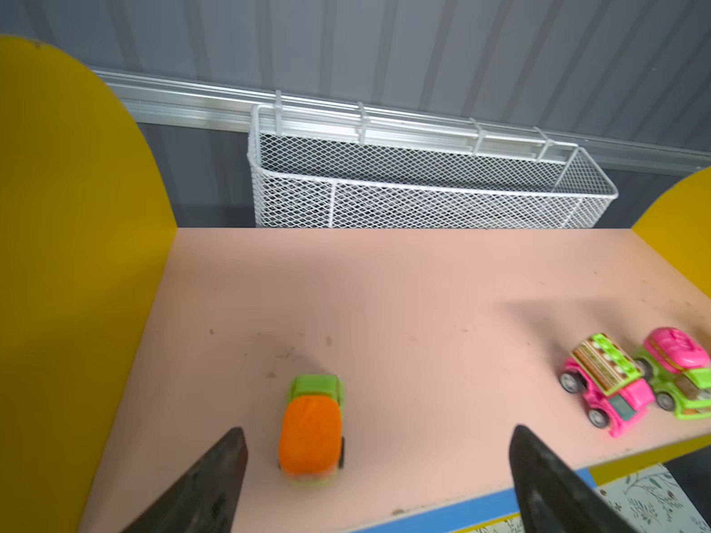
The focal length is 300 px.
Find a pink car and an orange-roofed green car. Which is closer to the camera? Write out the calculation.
Pink car: pixel (607, 391), depth ≈ 18.3 cm
Orange-roofed green car: pixel (312, 431), depth ≈ 12.6 cm
Comparison: 12.6 < 18.3
Closer to the camera: orange-roofed green car
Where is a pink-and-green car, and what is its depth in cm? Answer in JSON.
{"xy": [680, 375], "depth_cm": 20.0}
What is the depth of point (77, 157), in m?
0.126
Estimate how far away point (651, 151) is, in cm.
44.9
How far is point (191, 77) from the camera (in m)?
0.286
